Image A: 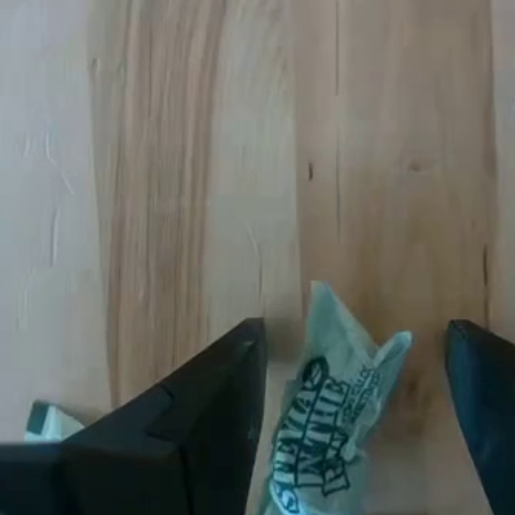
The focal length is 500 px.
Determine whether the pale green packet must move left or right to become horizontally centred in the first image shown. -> Left
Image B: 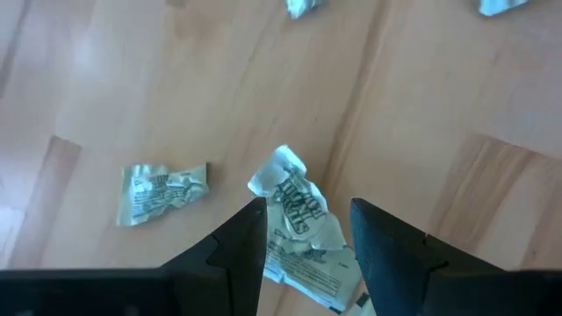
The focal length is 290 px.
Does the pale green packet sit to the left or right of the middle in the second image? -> Left
